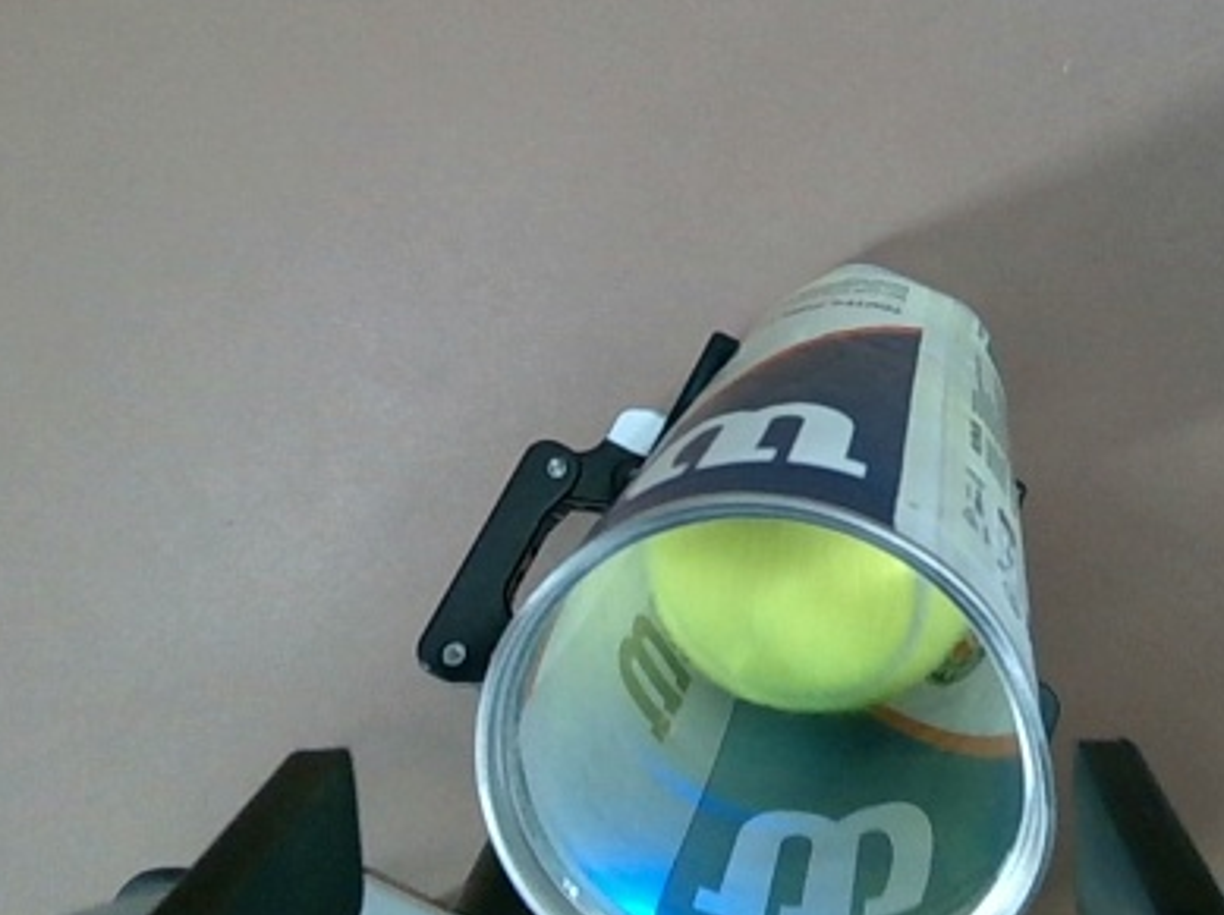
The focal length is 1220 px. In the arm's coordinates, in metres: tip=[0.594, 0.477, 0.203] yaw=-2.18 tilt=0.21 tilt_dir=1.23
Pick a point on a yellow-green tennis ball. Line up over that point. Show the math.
Yellow-green tennis ball: at (794, 614)
Spot straight below the gripper: (782, 630)
Error right in the picture: about 0.002 m
Error up in the picture: about 0.003 m
Picture right, in the arm's axes = (cos(yaw), sin(yaw)) = (cos(-2.18), sin(-2.18)) = (-0.572, -0.820)
Picture up, in the arm's axes = (-sin(yaw), cos(yaw)) = (0.820, -0.572)
Move = error right * picture right + error up * picture up = 0.002 * (-0.572, -0.820) + 0.003 * (0.820, -0.572) = (0.001, -0.003) m
Target = tip + move = (0.594, 0.477) + (0.001, -0.003) = (0.595, 0.474) m
Length of the move = sqrt(0.001^2 + (-0.003)^2) = 0.003 m
Already lined up (within 0.02 m)? 0.003 < 0.02, so yes
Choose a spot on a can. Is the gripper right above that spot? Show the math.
Can: at (759, 859)
Spot straight below the gripper: (782, 630)
Error right in the picture: about 0.001 m
Error up in the picture: about -0.029 m
Picture right, in the arm's axes = (cos(yaw), sin(yaw)) = (cos(-2.18), sin(-2.18)) = (-0.572, -0.820)
Picture up, in the arm's axes = (-sin(yaw), cos(yaw)) = (0.820, -0.572)
Move = error right * picture right + error up * picture up = 0.001 * (-0.572, -0.820) + (-0.029) * (0.820, -0.572) = (-0.024, 0.016) m
Target = tip + move = (0.594, 0.477) + (-0.024, 0.016) = (0.570, 0.493) m
Length of the move = sqrt((-0.024)^2 + 0.016^2) = 0.029 m
Lined up (within 0.02 m)? 0.029 >= 0.02, so no
